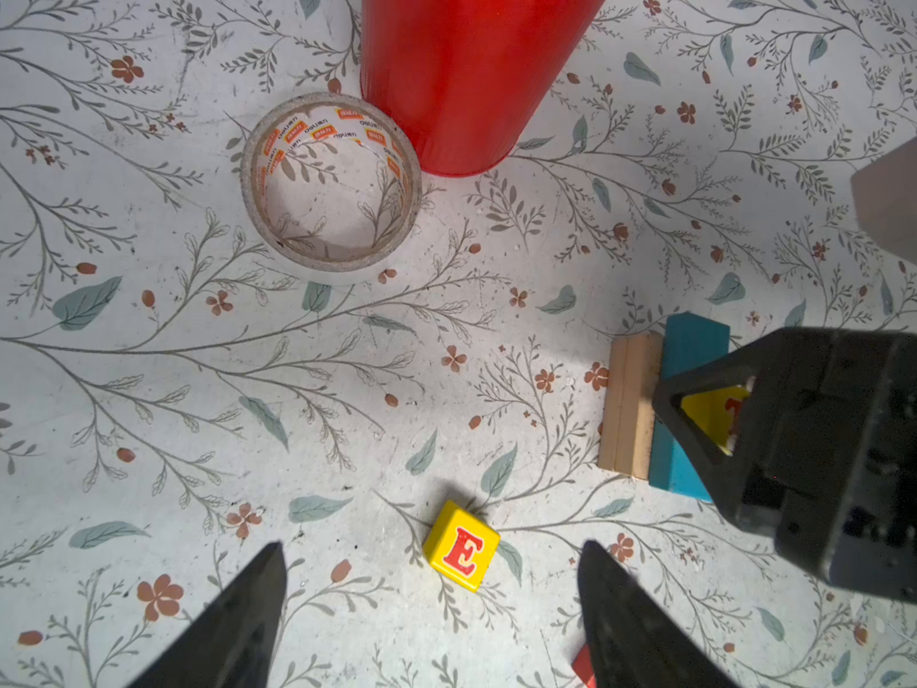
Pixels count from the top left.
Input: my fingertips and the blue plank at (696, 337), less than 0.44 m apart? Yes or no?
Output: Yes
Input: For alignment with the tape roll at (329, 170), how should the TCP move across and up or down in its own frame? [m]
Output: Left by 0.055 m and up by 0.072 m
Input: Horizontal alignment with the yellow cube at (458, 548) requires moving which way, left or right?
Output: Right
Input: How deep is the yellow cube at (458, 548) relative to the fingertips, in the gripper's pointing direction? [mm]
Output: 69 mm
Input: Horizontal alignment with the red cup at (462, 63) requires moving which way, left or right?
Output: Right
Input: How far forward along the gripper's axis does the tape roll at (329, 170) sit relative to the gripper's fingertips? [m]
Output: 0.180 m
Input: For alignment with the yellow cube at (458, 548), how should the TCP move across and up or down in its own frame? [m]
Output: Right by 0.016 m and down by 0.084 m
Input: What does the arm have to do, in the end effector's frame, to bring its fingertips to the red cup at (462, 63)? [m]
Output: Right by 0.016 m, up by 0.113 m and forward by 0.132 m
